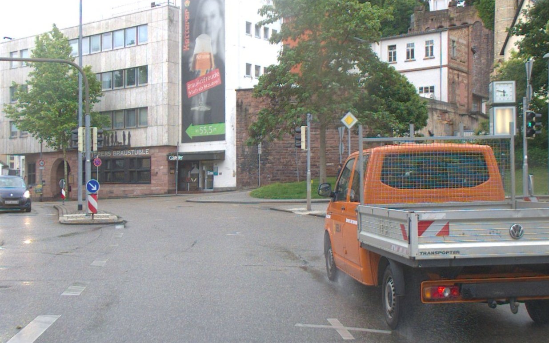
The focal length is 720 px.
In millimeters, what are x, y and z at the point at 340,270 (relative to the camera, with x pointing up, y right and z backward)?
(-1221, 850, -9271)

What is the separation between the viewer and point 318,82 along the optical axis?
135ft

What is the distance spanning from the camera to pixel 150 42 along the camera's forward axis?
59.5m

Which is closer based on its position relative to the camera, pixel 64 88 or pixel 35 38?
pixel 64 88

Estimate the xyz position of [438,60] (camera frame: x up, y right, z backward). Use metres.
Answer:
(10.16, 15.68, -69.29)

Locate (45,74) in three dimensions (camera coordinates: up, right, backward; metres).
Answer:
(7.32, -18.24, -56.70)

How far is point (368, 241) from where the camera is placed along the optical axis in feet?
27.8

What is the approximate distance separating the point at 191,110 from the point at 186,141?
245cm

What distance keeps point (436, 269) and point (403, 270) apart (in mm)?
546

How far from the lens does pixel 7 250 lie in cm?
1537

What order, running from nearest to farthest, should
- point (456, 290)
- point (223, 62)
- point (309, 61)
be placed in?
point (456, 290) → point (309, 61) → point (223, 62)

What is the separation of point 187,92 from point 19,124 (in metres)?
21.7

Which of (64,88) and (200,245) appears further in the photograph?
(64,88)

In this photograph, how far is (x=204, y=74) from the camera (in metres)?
57.5

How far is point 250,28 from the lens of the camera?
56.8 m

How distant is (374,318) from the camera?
806 cm

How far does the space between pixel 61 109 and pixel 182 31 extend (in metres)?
11.6

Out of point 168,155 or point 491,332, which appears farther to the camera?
point 168,155

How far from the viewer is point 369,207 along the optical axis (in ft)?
27.2

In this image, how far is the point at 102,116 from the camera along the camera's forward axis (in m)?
60.0

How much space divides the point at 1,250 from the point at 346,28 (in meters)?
26.4

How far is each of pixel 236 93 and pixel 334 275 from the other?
47.1 m

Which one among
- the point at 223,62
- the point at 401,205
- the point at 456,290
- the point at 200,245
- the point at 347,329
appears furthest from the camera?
the point at 223,62
